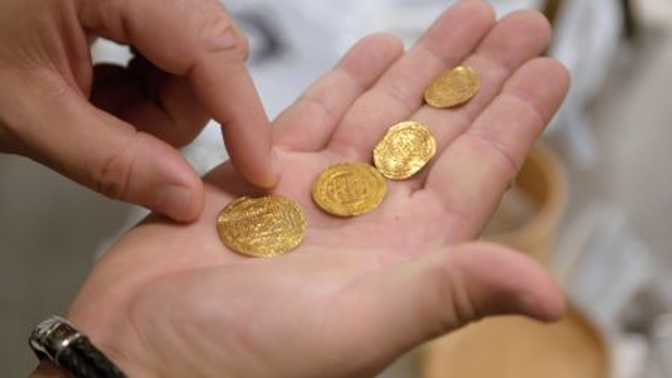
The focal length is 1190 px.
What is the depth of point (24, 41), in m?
0.296
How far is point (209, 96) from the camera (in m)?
0.298
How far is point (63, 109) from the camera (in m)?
0.295
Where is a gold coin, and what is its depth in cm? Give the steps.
Position in the image: (262, 226)
Endpoints: (217, 226), (305, 224)
Apparent span = sqrt((305 - 217)^2 + (226 - 224)^2) = 88 px
True span ≈ 2.2 cm
Distance = focal length * true span / apparent span = 1190 * 2.2 / 88 = 29.8 cm
